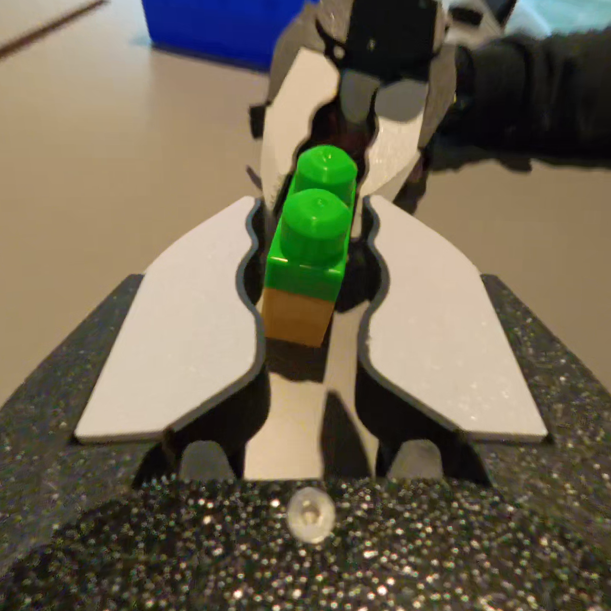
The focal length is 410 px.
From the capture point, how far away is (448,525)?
0.178 feet

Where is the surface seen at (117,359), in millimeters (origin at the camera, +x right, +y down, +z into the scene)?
(-33, 8, 77)

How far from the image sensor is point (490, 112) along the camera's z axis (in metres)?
0.32

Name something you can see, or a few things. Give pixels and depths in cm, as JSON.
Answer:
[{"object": "green two-stud block", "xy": [310, 235], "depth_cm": 15.1}, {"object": "grey table", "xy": [37, 198], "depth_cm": 24.9}, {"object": "tan block", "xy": [294, 317], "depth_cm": 19.0}]

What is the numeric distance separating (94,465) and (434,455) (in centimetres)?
4.9

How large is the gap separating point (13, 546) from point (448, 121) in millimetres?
369

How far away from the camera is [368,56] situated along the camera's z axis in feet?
0.66

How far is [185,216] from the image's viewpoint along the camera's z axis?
257mm

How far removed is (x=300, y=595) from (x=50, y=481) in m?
0.04

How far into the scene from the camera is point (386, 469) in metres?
0.18

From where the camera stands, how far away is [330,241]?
0.15 m

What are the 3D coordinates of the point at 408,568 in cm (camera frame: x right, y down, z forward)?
(1.2, 2.8, 5.1)

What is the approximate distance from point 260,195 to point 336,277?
14.0cm

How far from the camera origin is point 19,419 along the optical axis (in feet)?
0.23

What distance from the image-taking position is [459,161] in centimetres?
34.0
